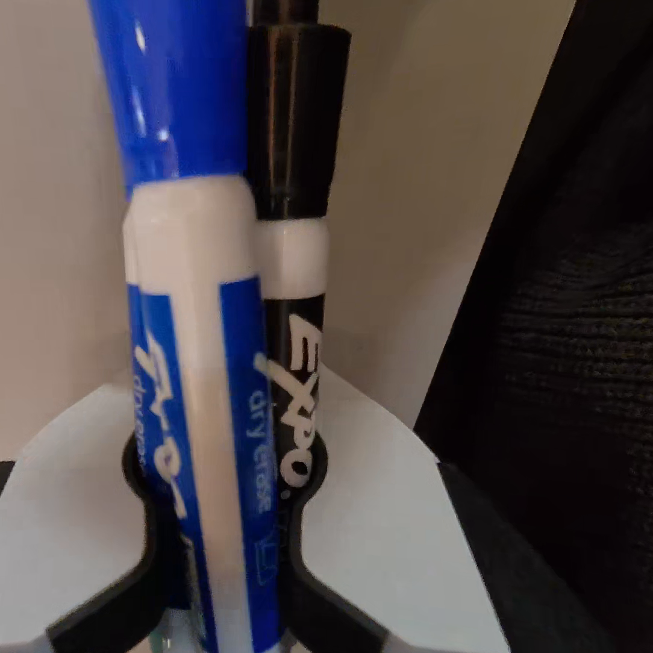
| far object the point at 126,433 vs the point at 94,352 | point at 94,352 |
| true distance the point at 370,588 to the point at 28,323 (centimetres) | 12.7 |
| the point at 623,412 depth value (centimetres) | 17.0 |
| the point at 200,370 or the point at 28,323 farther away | point at 28,323 |
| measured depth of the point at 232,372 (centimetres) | 6.5 |
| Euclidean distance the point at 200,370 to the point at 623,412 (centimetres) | 15.2 |
